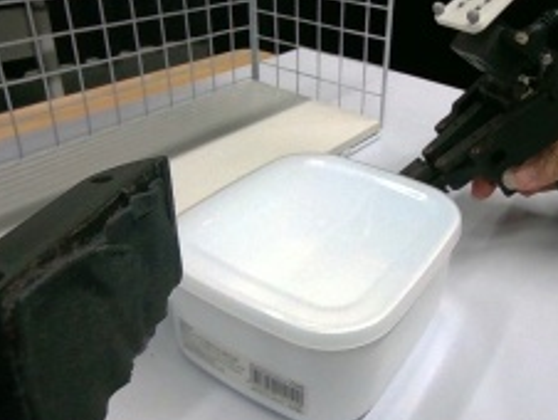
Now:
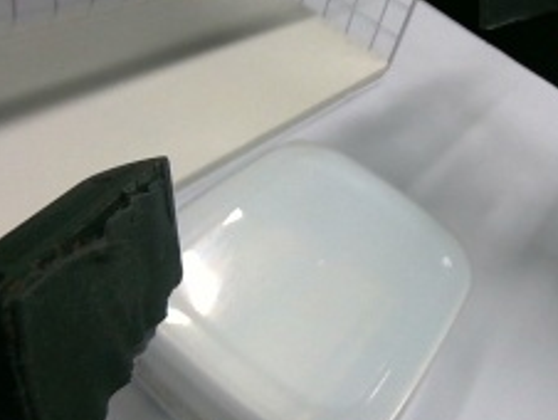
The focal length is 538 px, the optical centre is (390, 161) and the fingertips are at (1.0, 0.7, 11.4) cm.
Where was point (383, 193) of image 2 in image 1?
[373, 174]
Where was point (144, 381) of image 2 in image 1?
[184, 345]
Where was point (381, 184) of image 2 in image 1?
[369, 168]
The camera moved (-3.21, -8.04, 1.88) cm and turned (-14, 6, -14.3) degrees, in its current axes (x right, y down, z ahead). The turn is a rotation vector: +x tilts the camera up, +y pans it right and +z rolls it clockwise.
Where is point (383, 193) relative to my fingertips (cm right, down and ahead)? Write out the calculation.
Same point in image 1: (373, 174)
Lens distortion: small
Corrected for the turn = (373, 174) rotated by (14, -6, 14.3) degrees = (329, 29)
Shift in y = 29 - 193 = -164 px
Pixels from centre = 29 - 161 = -132 px
Depth = (focal length * move down - pixels from centre * move ahead) / shift = (538 * (-8.04) - (-132) * 1.88) / (-164) = (-4325.52 - (-248.16)) / (-164) = -4077.36 / (-164) = 24.9 cm
Right of the camera = (x - centre x) * depth / focal length = (383 - 390) * 24.9 / 538 = -0.3 cm
Down from the camera = (y - centre y) * depth / focal length = (193 - 161) * 24.9 / 538 = 1.5 cm
Offset = (right, down, depth) - fingertips = (-0.3, 1.5, 24.9) - (1.0, 0.7, 11.4) = (-1.3, 0.8, 13.5) cm
Between the fingers? no
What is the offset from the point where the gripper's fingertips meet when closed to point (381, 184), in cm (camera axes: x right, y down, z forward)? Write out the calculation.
Same point in image 1: (369, 168)
Lens distortion: small
Corrected for the turn = (369, 168) rotated by (14, -6, 14.3) degrees = (327, 22)
Shift in y = 22 - 184 = -162 px
Pixels from centre = 22 - 161 = -139 px
Depth = (focal length * move down - pixels from centre * move ahead) / shift = (538 * (-8.04) - (-139) * 1.88) / (-162) = (-4325.52 - (-261.32)) / (-162) = -4064.2 / (-162) = 25.1 cm
Right of the camera = (x - centre x) * depth / focal length = (381 - 390) * 25.1 / 538 = -0.4 cm
Down from the camera = (y - centre y) * depth / focal length = (184 - 161) * 25.1 / 538 = 1.1 cm
Offset = (right, down, depth) - fingertips = (-0.4, 1.1, 25.1) - (1.0, 0.7, 11.4) = (-1.4, 0.4, 13.7) cm
Between the fingers? no
